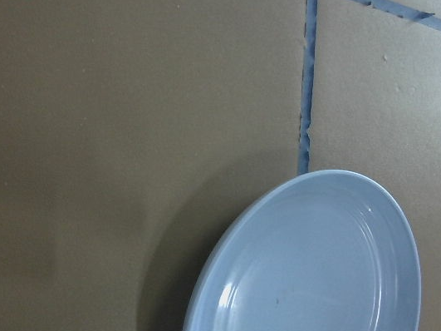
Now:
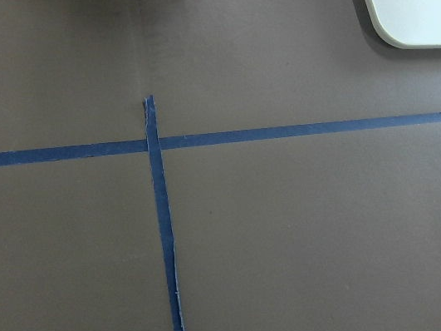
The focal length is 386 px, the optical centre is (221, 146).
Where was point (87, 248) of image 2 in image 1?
out of view
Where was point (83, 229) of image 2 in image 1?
out of view
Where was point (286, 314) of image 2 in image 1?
out of view
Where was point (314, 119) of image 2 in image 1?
out of view
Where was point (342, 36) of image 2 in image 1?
out of view
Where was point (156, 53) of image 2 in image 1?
out of view
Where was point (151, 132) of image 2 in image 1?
out of view
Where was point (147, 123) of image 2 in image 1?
out of view
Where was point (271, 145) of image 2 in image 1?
out of view
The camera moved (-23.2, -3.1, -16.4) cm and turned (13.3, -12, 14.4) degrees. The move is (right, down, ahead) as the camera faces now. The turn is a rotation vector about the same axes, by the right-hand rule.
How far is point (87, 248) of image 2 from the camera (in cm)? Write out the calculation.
Match in image 1: out of view, so can't triangulate
Estimated depth: about 26.7 cm
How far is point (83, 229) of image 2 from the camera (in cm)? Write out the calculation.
Match in image 1: out of view, so can't triangulate
Estimated depth: about 26.9 cm
